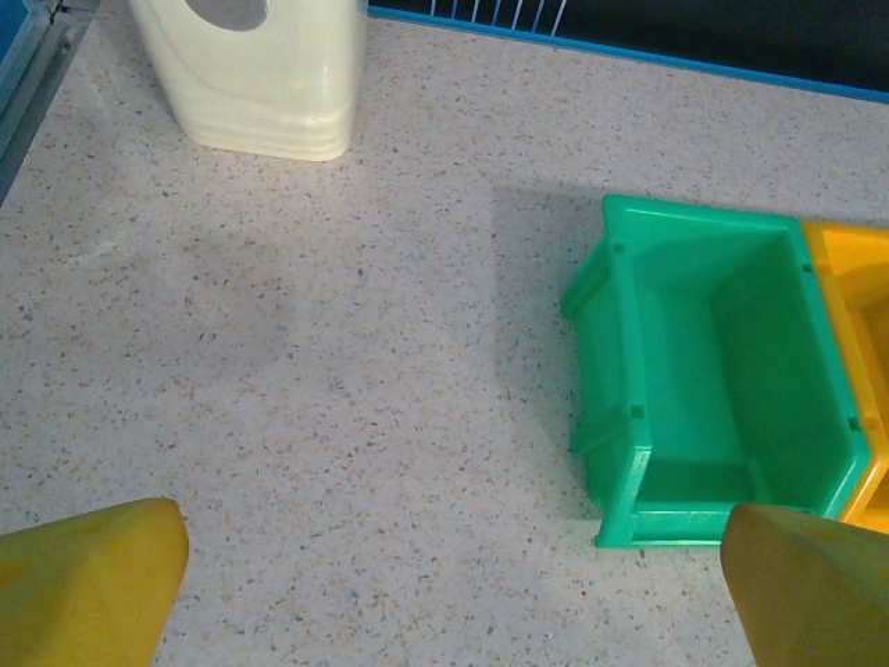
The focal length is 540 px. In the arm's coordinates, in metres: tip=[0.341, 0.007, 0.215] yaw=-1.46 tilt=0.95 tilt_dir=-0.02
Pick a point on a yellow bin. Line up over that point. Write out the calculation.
Yellow bin: at (850, 256)
Spot straight below the gripper: (382, 577)
Error right in the picture ≈ 0.272 m
Error up in the picture ≈ 0.179 m
Picture right, in the arm's axes = (cos(yaw), sin(yaw)) = (cos(-1.46), sin(-1.46)) = (0.111, -0.994)
Picture up, in the arm's axes = (-sin(yaw), cos(yaw)) = (0.994, 0.111)
Move = error right · picture right + error up · picture up = 0.272 · (0.111, -0.994) + 0.179 · (0.994, 0.111) = (0.208, -0.250) m
Target = tip + move = (0.341, 0.007) + (0.208, -0.250) = (0.549, -0.243) m
Distance to move = √(0.208² + (-0.250)²) = 0.325 m
Already lined up (within 0.02 m)? 0.325 ≥ 0.02, so no
